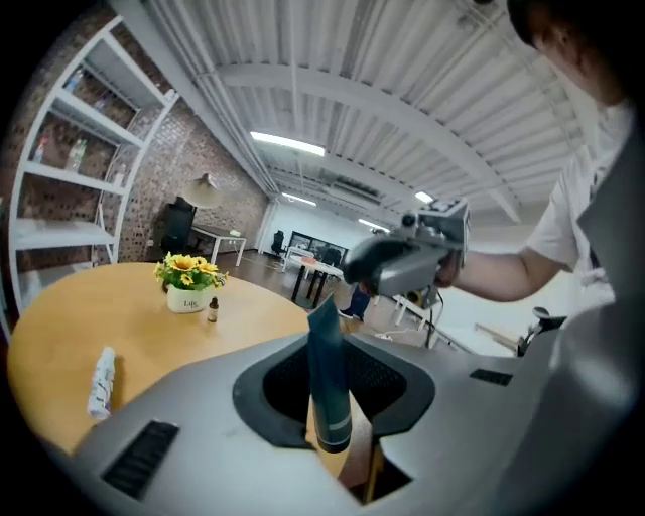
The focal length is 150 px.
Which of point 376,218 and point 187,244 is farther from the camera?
point 376,218

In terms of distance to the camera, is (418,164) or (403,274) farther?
(418,164)

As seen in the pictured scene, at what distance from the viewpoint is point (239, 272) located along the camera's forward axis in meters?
3.047

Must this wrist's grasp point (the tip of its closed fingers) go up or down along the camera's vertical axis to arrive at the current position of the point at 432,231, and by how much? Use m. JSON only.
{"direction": "up", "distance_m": 0.080}

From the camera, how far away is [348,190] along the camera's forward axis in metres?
3.884

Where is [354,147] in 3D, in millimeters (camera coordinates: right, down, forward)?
(517, -1965, 2496)

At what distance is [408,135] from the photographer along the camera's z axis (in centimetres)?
173.7

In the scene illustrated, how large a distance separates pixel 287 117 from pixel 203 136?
1507 millimetres

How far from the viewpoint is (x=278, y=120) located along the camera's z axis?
2189 mm

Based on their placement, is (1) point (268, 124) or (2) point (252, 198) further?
(2) point (252, 198)

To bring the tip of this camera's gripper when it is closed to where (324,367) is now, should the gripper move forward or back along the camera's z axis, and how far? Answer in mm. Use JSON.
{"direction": "back", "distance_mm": 21}

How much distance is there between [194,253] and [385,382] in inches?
102.04

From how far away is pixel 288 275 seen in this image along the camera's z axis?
429.0 centimetres

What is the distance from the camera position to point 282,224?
5474 millimetres

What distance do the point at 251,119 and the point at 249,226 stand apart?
140.60 inches

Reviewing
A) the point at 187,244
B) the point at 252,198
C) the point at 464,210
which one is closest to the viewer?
the point at 464,210

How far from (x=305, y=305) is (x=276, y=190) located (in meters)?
4.346

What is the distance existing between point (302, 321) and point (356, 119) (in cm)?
261.3

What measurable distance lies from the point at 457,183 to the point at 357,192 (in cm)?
238.9

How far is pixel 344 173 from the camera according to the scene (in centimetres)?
298.4

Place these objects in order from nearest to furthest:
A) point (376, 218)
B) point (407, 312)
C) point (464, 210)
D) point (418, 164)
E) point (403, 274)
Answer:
1. point (403, 274)
2. point (464, 210)
3. point (418, 164)
4. point (407, 312)
5. point (376, 218)

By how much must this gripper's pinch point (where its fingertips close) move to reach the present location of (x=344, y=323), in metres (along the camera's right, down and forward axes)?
(0.295, 1.164, 2.357)

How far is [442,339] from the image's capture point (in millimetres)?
992

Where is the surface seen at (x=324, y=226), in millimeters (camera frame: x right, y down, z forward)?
(-93, -964, 5525)

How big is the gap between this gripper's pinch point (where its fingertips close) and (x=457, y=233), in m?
0.165

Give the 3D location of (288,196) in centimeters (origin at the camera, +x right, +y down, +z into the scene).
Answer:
(-136.6, -204.3, 522.5)

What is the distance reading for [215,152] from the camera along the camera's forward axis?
7.370 feet
